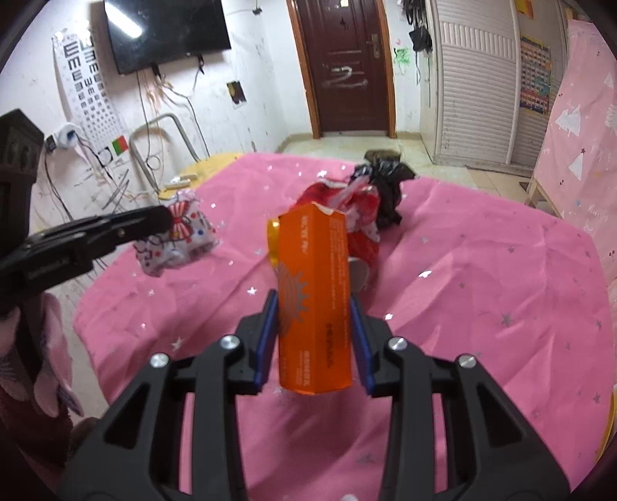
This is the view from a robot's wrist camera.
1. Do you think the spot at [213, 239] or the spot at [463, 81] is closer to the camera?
the spot at [213, 239]
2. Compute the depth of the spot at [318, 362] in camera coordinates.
3.5 in
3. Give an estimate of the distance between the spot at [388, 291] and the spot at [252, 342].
4.5 in
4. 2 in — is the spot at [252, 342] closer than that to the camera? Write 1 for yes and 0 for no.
0
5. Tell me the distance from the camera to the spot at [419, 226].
8.1 in
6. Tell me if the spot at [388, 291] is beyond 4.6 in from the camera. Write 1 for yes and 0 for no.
1
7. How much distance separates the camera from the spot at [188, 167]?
39.9 in
